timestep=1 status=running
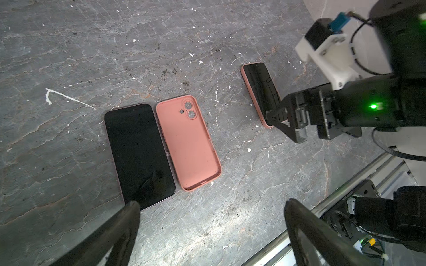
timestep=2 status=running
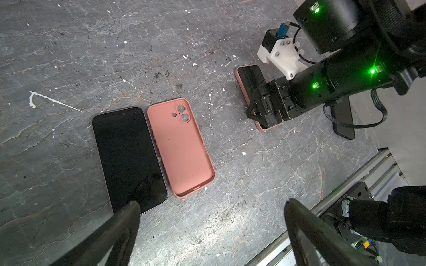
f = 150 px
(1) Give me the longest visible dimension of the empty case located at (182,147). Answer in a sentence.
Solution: Taking its longest dimension, the empty case located at (182,147) measures about 15.5 cm.
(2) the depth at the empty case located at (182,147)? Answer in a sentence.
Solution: The distance between the camera and the empty case located at (182,147) comes out to 25.7 cm.
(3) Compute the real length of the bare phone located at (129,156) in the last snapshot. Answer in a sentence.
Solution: In the real world, the longest dimension of the bare phone located at (129,156) in the last snapshot is about 14.8 cm.
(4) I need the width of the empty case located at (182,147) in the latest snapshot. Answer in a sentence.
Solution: A grasp on the empty case located at (182,147) in the latest snapshot requires a jaw opening of about 7.7 cm.
